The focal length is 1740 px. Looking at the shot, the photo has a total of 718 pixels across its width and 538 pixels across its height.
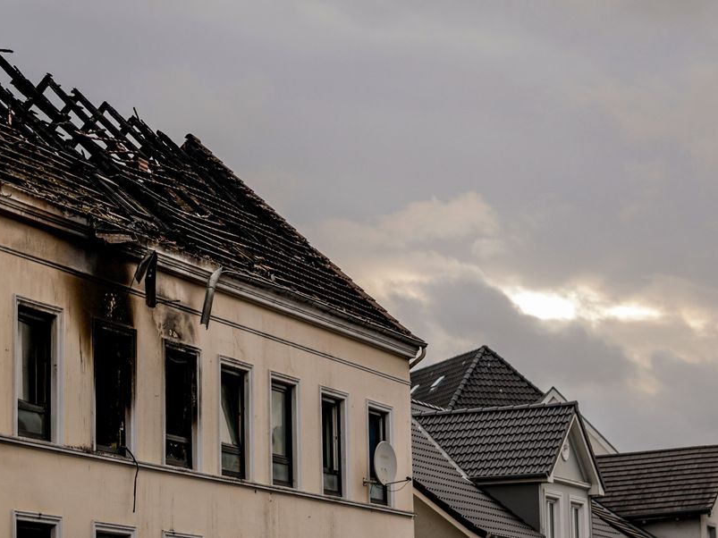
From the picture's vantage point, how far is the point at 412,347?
30.9m

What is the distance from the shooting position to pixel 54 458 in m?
21.2

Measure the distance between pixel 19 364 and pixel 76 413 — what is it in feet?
3.73

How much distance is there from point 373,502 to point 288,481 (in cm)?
277

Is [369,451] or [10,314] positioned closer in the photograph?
[10,314]

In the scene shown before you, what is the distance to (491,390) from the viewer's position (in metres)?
46.8

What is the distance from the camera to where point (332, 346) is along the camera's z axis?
93.4 ft

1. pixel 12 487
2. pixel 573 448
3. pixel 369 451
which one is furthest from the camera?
pixel 573 448

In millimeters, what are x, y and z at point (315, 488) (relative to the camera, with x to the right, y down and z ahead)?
(-692, 3467, 27416)

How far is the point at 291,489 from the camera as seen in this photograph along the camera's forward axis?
26.6m

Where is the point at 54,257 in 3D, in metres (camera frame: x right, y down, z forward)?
(-3.82, -0.14, 21.71)

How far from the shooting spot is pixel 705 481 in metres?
47.7

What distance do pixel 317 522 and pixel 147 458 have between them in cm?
469

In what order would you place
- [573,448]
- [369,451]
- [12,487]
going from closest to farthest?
[12,487], [369,451], [573,448]

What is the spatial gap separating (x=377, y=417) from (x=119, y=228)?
899 cm

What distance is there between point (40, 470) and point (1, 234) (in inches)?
113

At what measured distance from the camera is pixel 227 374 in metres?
25.7

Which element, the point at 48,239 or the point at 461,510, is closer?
the point at 48,239

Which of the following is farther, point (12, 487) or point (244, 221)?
point (244, 221)

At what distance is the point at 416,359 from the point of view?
103 feet

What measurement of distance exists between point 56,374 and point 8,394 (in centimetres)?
108

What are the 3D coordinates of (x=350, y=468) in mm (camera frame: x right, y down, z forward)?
(-148, 3298, 28656)

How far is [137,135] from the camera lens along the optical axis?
29.6 metres
